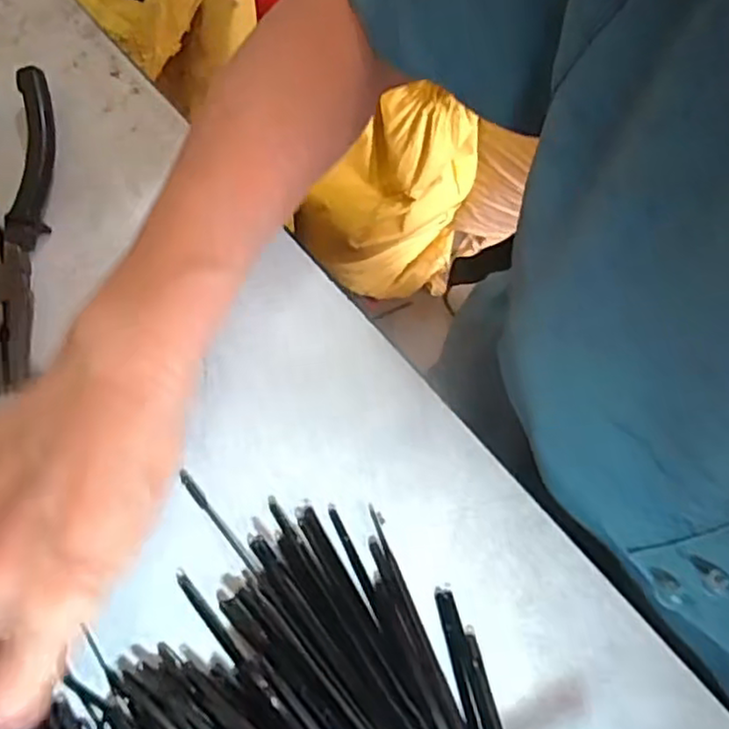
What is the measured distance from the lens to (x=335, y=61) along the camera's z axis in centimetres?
27.5

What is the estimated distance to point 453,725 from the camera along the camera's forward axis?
0.294 meters

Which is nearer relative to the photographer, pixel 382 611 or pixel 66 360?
pixel 66 360

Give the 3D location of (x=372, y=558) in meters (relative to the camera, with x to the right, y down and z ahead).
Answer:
(0.002, 0.079, 0.311)

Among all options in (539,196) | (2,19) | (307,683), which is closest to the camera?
(539,196)

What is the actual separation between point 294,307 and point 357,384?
0.159ft

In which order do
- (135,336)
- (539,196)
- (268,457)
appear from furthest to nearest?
(268,457), (539,196), (135,336)

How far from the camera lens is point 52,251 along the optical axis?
13.45 inches

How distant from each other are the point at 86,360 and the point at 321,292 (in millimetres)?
132

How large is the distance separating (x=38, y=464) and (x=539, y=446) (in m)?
0.194

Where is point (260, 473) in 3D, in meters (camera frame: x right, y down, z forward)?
(-0.048, 0.046, 0.318)

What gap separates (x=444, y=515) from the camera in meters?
0.314

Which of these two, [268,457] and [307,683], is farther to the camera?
[268,457]

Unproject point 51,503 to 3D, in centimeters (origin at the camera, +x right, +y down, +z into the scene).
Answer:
(-9.5, 4.0, 21.1)

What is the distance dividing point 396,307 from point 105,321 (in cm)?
88.6

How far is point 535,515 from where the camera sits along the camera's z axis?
312mm

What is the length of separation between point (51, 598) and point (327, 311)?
172 mm

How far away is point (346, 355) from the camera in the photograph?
12.98 inches

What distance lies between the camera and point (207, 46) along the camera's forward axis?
1.819 ft

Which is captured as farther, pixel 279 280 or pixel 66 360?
pixel 279 280

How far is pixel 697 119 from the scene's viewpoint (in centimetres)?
18.2

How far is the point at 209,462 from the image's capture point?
1.042 ft

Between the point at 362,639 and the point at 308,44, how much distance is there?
253 millimetres
